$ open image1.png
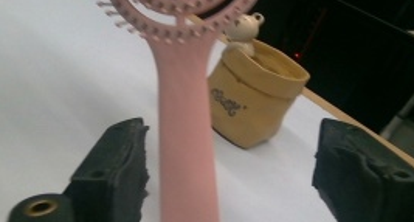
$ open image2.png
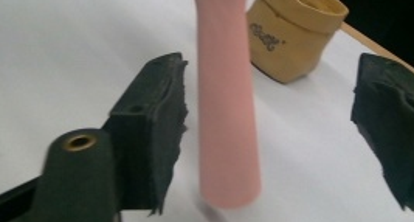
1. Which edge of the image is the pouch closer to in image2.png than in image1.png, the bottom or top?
top
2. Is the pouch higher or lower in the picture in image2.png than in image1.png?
higher
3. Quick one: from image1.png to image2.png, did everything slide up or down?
up
